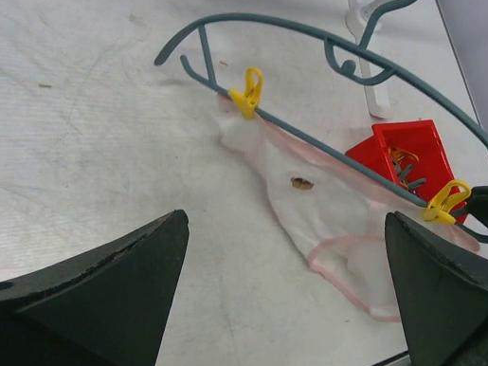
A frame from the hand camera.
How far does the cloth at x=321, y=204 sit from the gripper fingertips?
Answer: 22.1 cm.
